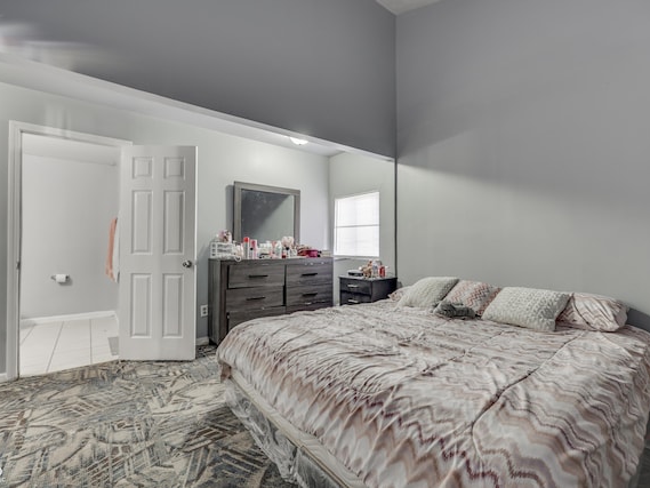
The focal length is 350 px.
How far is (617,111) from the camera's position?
244 centimetres

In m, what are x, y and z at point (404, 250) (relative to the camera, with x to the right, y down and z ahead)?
(0.91, 0.08, 3.90)

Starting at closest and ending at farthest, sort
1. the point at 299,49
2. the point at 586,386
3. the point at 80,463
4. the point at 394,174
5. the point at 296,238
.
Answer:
the point at 586,386 → the point at 80,463 → the point at 299,49 → the point at 394,174 → the point at 296,238

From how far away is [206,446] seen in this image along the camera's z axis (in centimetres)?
199

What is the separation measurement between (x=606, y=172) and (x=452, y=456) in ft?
8.34

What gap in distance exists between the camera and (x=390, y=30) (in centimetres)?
399

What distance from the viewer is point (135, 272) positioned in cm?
346

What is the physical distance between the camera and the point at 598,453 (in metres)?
1.03

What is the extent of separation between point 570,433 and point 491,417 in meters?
0.22

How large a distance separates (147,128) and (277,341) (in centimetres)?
312

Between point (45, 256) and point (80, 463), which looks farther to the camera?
point (45, 256)

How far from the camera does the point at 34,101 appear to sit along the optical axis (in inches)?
127

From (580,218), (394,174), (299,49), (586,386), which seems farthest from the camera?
(394,174)

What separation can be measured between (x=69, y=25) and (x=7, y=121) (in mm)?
1613

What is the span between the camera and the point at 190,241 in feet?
11.5

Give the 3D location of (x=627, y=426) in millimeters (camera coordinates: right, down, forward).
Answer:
(1126, 679, 1250)

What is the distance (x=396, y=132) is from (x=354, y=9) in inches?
51.9

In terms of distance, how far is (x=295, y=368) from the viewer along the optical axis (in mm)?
1666

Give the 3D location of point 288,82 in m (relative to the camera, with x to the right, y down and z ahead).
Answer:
(-0.32, -1.43, 3.07)

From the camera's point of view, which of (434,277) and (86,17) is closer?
(86,17)

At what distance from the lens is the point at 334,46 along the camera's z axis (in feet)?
11.3

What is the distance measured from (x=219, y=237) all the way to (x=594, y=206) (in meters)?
3.67
